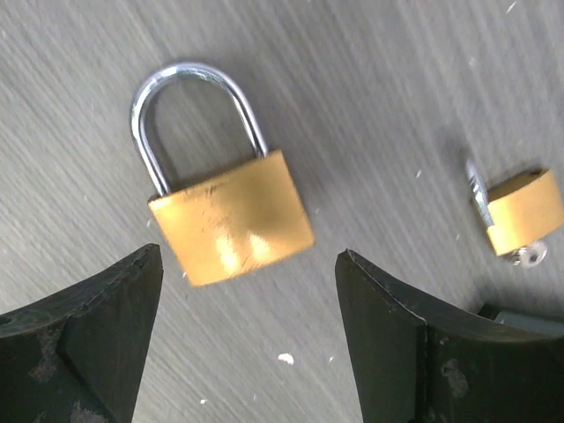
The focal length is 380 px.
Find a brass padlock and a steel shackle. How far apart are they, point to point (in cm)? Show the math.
Brass padlock: pixel (519, 207), depth ≈ 18.3 cm
Steel shackle: pixel (187, 70), depth ≈ 16.7 cm
Offset across the image ≈ 16.9 cm
Depth offset = 18.3 − 16.7 = 1.6 cm
Straight-line distance = √(offset across the image² + depth offset²) = √(16.9² + 1.6²) = 17.0 cm
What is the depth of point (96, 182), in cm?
18.5
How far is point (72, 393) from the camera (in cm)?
7.8
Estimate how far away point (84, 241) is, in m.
0.197
